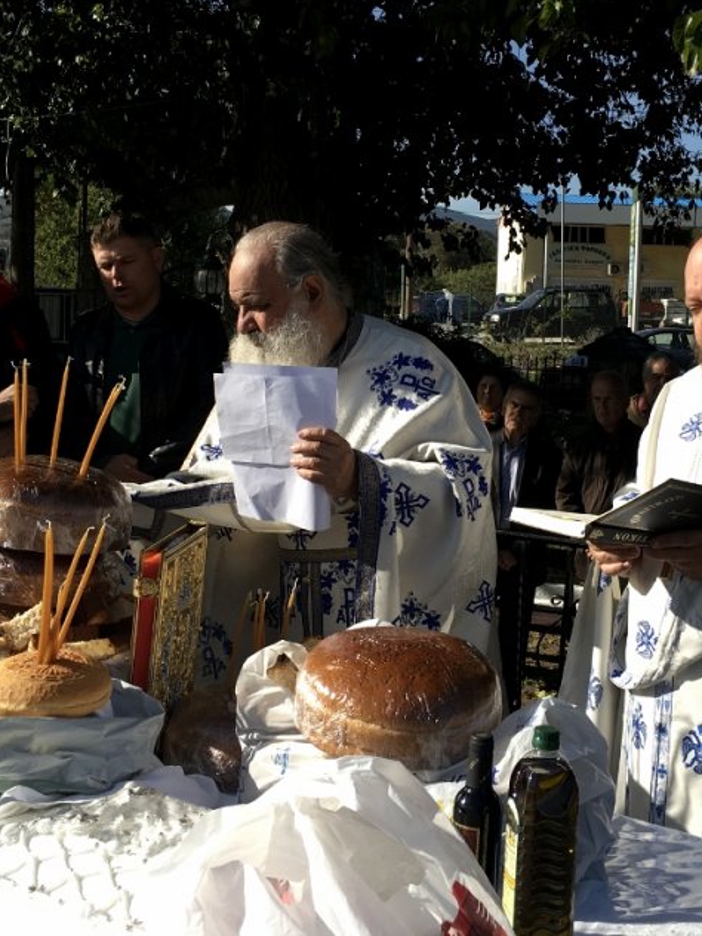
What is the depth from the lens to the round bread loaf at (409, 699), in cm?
224.8
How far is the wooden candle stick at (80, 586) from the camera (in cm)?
237.5
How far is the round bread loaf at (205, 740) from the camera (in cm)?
253.3
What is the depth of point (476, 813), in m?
1.916
